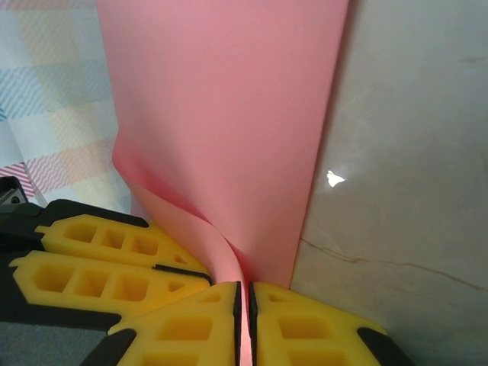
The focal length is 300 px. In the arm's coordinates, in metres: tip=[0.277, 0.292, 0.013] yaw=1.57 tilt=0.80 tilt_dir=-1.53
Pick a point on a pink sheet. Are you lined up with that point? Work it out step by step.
Pink sheet: at (221, 81)
Spot straight below the gripper: (248, 294)
Gap right in the picture ≈ -0.011 m
Gap up in the picture ≈ 0.062 m
Picture right, in the arm's axes = (cos(yaw), sin(yaw)) = (cos(1.57), sin(1.57)) = (0.001, 1.000)
Picture up, in the arm's axes = (-sin(yaw), cos(yaw)) = (-1.000, 0.001)
Move = gap right × picture right + gap up × picture up = -0.011 × (0.001, 1.000) + 0.062 × (-1.000, 0.001) = (-0.062, -0.011) m
New position = tip + move = (0.277, 0.292) + (-0.062, -0.011) = (0.215, 0.281) m
Length of the move = √((-0.062)² + (-0.011)²) = 0.063 m
Lined up (within 0.02 m)? 0.063 ≥ 0.02, so no
